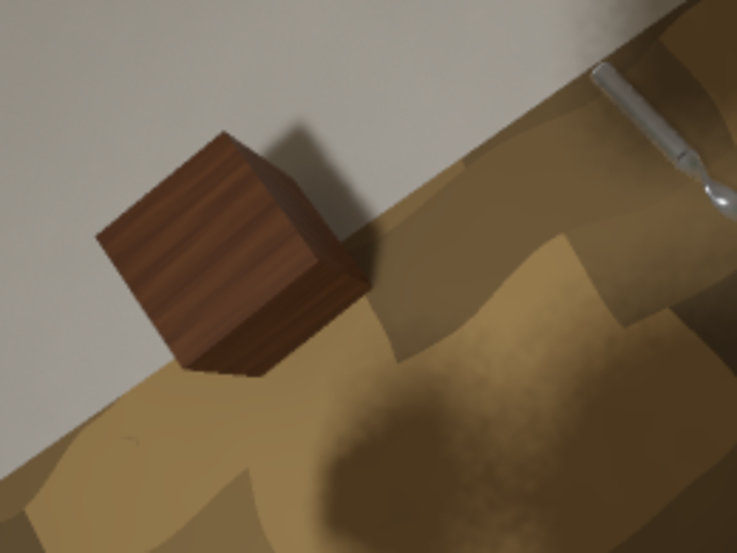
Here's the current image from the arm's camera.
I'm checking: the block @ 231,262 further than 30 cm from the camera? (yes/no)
no
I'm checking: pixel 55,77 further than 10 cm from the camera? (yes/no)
yes
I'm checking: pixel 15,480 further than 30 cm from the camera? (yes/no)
no
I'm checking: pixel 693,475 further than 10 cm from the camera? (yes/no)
yes
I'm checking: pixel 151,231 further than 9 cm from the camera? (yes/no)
yes
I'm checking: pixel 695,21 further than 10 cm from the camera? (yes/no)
yes
